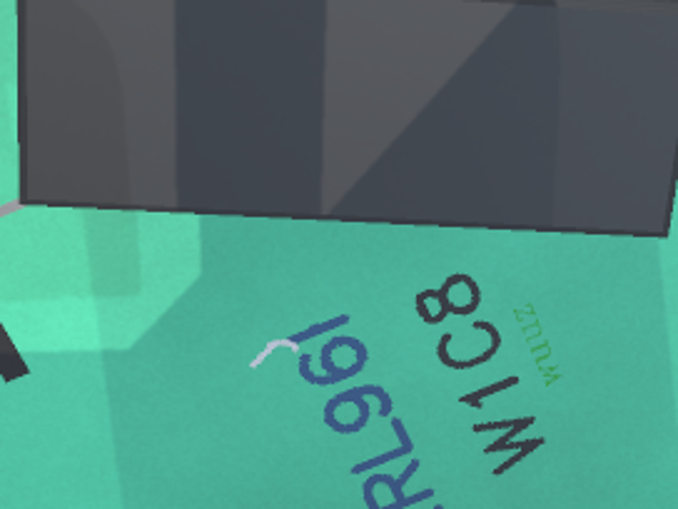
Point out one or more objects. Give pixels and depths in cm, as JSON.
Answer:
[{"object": "book", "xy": [272, 417], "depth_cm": 19.5}, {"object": "block", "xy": [350, 73], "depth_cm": 13.6}]

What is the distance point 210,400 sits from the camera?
0.634 feet

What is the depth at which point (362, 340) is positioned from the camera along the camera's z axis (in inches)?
7.48

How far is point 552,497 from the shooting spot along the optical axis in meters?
0.201

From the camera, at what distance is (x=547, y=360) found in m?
0.192

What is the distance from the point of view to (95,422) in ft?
0.637
